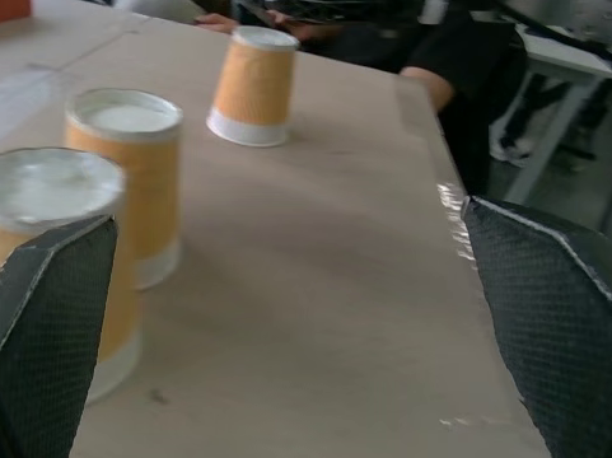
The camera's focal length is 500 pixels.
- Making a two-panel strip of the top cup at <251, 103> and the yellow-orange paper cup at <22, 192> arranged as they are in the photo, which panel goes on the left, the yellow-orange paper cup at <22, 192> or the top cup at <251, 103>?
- the yellow-orange paper cup
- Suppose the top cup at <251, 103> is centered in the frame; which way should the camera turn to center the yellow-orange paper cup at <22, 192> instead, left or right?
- left
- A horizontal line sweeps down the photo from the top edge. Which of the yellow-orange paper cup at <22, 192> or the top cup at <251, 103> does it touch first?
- the top cup
